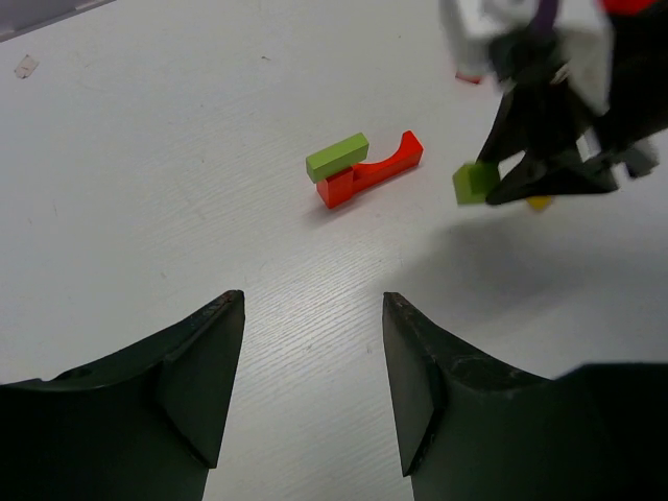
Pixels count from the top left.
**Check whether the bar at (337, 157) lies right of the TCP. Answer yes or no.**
yes

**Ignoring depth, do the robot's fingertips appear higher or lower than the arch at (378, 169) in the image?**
In the image, the robot's fingertips appear lower than the arch at (378, 169).

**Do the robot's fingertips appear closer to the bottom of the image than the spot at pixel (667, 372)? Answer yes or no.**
No.

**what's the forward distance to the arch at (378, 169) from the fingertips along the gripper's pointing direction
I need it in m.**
0.212 m more.

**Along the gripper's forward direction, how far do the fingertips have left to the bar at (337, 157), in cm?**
17.8 cm from the fingertips.

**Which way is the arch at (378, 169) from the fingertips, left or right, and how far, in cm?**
Around 5.1 cm to the right.

